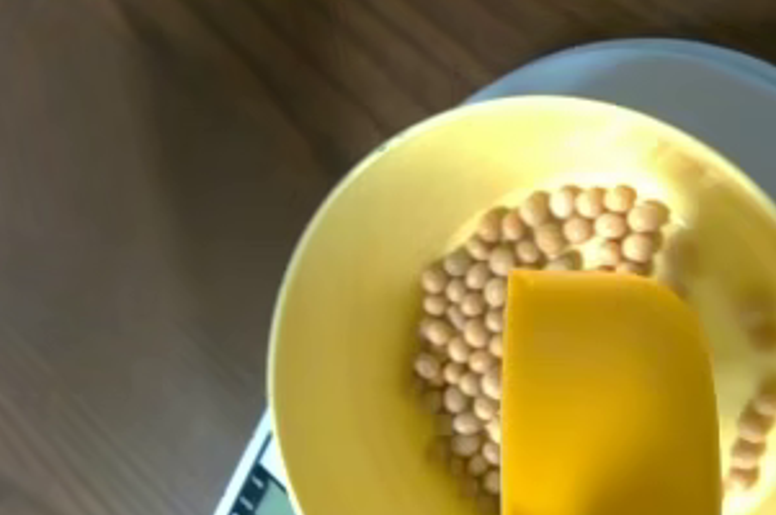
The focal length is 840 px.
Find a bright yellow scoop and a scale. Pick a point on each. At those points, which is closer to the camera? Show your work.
Bright yellow scoop: at (609, 390), depth ≈ 12.1 cm
Scale: at (717, 93), depth ≈ 18.1 cm
Compare the depths: 12.1 < 18.1
Answer: bright yellow scoop
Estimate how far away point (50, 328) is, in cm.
32.6
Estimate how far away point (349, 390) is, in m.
0.198
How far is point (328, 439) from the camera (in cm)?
19.4
